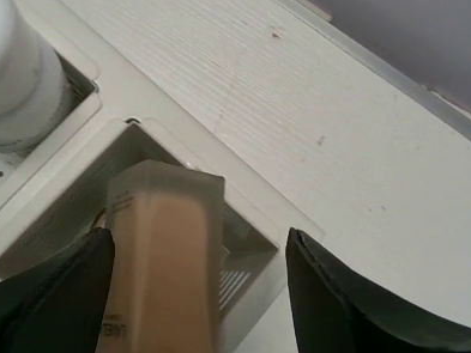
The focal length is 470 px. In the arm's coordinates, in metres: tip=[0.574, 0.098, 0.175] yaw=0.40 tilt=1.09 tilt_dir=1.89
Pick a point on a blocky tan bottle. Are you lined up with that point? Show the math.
Blocky tan bottle: pixel (162, 277)
Spot straight below the gripper: (197, 240)
Gap right in the image: about -0.011 m
Gap up in the image: about -0.011 m
Image right, in the arm's axes = (cos(yaw), sin(yaw)) = (cos(0.40), sin(0.40)) = (0.921, 0.389)
Image up, in the arm's axes = (-sin(yaw), cos(yaw)) = (-0.389, 0.921)
Move = gap right * image right + gap up * image up = -0.011 * (0.921, 0.389) + (-0.011) * (-0.389, 0.921) = (-0.006, -0.014) m
Target = tip + move = (0.574, 0.098) + (-0.006, -0.014) = (0.568, 0.084) m
Length of the move = sqrt((-0.006)^2 + (-0.014)^2) = 0.015 m
Lined up (within 0.02 m)? 0.015 < 0.02, so yes
